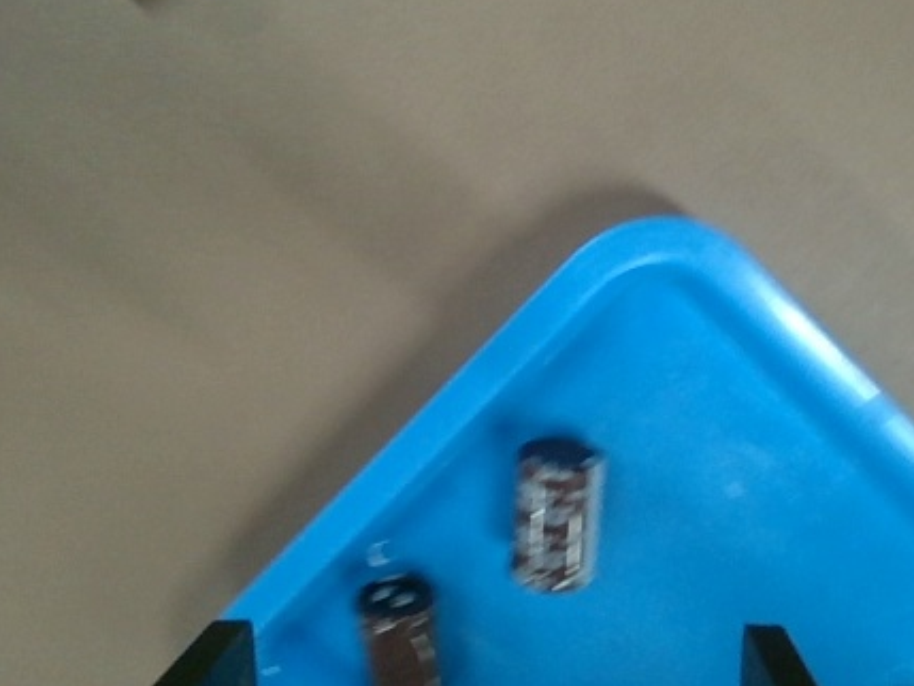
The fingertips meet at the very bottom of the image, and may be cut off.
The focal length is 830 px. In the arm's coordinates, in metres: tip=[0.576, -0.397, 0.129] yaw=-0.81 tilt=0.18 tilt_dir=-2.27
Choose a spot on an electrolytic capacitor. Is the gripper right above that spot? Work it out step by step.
Electrolytic capacitor: pixel (559, 476)
Spot straight below the gripper: (512, 433)
Gap right in the image: about 0.016 m
Gap up in the image: about -0.005 m
Image right, in the arm's axes = (cos(yaw), sin(yaw)) = (cos(-0.81), sin(-0.81)) = (0.689, -0.724)
Image up, in the arm's axes = (-sin(yaw), cos(yaw)) = (0.724, 0.689)
Move = gap right * image right + gap up * image up = 0.016 * (0.689, -0.724) + (-0.005) * (0.724, 0.689) = (0.007, -0.015) m
Goal = tip + move = (0.576, -0.397) + (0.007, -0.015) = (0.583, -0.412) m
Length of the move = sqrt(0.007^2 + (-0.015)^2) = 0.017 m
Lined up (within 0.02 m)? 0.017 < 0.02, so yes
